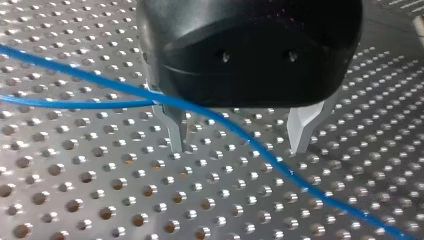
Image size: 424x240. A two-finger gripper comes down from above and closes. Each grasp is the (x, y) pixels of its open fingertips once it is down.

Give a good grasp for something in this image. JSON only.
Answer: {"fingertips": [[298, 204], [301, 171]]}

